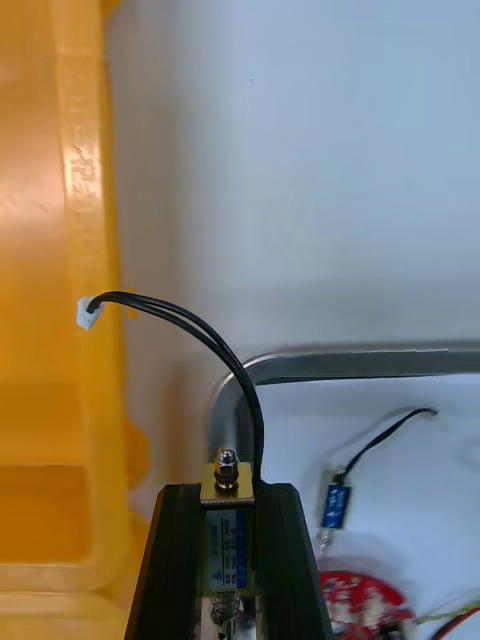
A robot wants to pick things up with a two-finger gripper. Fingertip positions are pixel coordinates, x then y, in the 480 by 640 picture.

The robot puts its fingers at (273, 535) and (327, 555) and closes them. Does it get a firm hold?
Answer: No

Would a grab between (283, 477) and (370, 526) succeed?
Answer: Yes

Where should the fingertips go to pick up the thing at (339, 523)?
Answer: [[301, 489], [364, 498]]

